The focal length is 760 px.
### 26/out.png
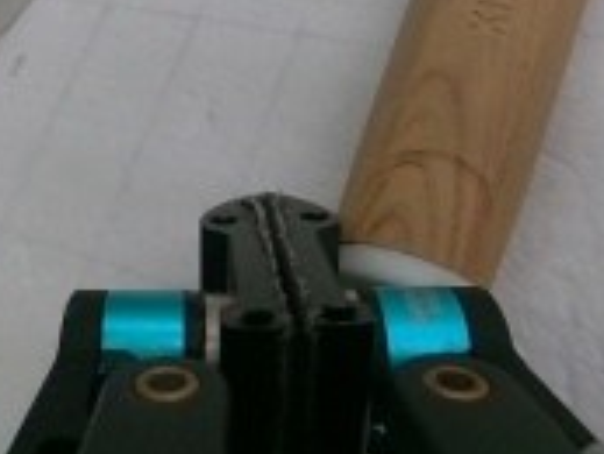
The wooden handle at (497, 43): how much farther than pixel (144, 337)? 3.2 cm
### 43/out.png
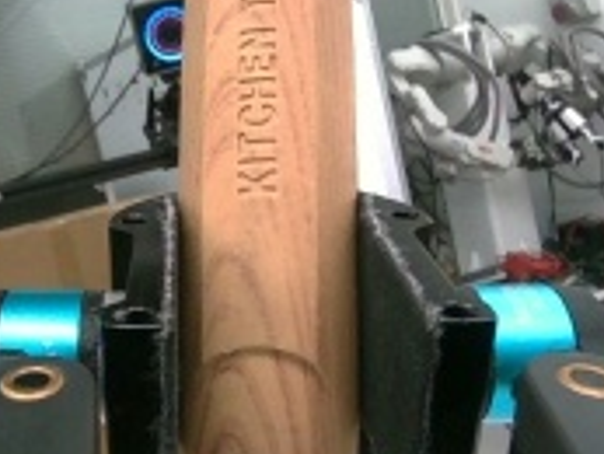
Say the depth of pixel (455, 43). 314.4 cm
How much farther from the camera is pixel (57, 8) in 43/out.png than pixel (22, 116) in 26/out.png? 258.7 cm
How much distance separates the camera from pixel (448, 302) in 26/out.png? 8.2 cm
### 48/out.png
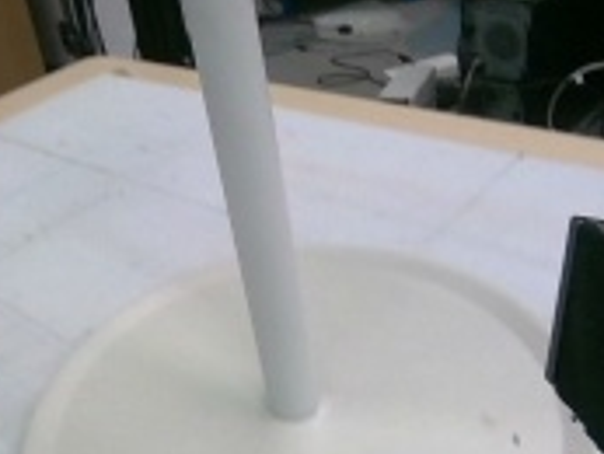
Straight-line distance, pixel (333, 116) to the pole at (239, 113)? 32.1 cm
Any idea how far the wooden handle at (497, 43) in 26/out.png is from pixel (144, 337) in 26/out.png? 6.6 cm
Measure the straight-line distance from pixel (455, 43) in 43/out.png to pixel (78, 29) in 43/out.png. 148.2 cm
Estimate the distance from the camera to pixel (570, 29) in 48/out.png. 173.1 cm
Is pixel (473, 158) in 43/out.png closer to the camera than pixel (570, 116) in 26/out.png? No
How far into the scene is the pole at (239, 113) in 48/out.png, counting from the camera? 21.4 cm
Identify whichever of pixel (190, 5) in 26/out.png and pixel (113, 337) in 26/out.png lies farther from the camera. Pixel (190, 5) in 26/out.png
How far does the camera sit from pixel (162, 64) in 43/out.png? 145.3 cm
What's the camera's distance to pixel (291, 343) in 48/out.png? 25.7 cm
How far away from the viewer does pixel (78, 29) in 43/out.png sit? 276.2 cm
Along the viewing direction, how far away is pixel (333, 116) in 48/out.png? 52.9 cm
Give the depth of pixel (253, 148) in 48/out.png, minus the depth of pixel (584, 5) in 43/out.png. -313.1 cm
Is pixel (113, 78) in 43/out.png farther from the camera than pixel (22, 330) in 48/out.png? Yes
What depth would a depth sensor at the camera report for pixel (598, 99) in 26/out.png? 11.7 cm
